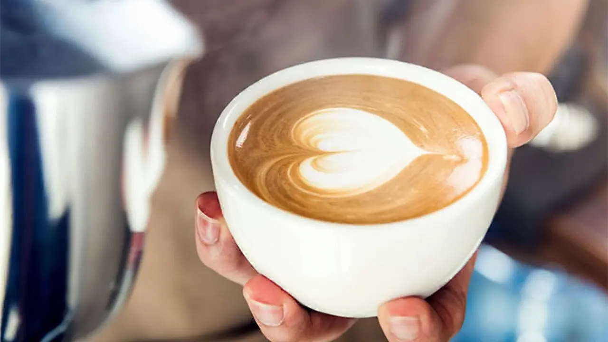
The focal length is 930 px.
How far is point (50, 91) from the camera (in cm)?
35.4
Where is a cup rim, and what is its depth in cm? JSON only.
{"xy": [375, 69], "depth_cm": 37.3}
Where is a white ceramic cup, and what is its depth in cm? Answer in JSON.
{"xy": [359, 248], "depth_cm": 29.7}
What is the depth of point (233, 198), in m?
0.310
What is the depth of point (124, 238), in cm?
40.1
